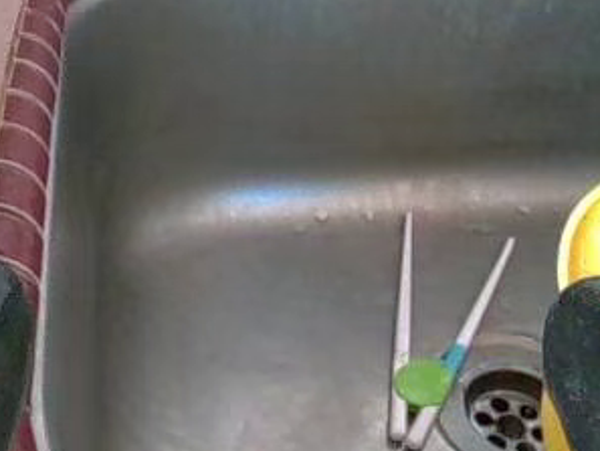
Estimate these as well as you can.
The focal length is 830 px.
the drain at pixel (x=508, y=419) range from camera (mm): 377
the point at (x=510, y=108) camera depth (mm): 445
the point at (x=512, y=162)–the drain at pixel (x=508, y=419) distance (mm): 156
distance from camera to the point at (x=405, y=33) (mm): 405
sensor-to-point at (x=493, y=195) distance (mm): 472
